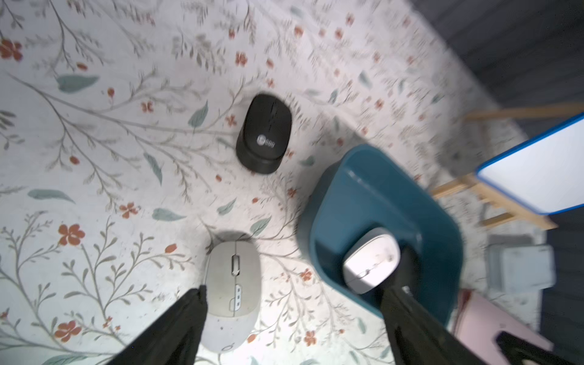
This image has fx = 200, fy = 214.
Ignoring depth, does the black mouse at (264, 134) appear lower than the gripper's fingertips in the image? No.
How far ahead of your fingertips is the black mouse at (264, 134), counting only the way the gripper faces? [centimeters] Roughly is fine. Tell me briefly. Looks like 17 cm.
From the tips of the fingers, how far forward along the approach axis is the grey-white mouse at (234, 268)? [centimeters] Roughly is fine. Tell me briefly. Looks like 9 cm.
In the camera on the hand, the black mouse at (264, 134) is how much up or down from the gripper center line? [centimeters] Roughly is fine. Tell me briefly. About 3 cm up.
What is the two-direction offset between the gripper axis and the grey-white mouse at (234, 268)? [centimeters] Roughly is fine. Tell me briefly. Move the gripper 6 cm left and 8 cm down.
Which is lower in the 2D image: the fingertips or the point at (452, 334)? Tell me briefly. The point at (452, 334) is lower in the 2D image.
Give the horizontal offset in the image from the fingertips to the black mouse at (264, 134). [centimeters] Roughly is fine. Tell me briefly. Roughly 3 cm left for the black mouse at (264, 134).
